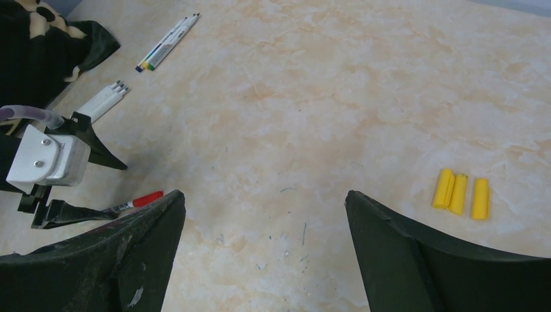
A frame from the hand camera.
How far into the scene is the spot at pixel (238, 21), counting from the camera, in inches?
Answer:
19
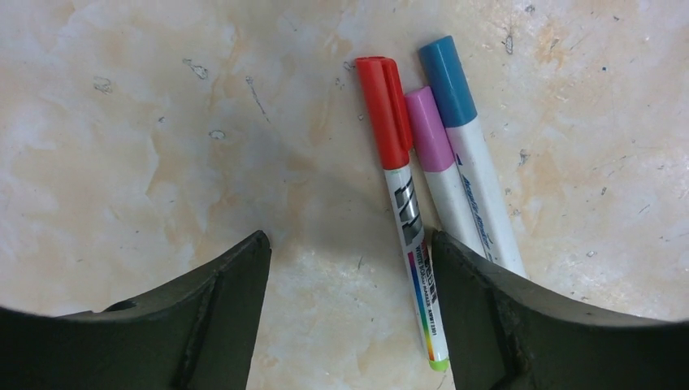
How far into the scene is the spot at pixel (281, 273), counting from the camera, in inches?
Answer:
6
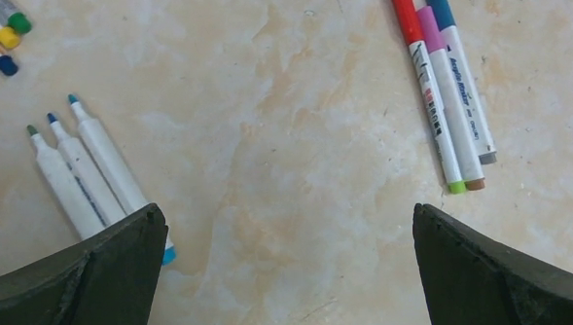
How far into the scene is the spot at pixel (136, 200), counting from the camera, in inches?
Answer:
9
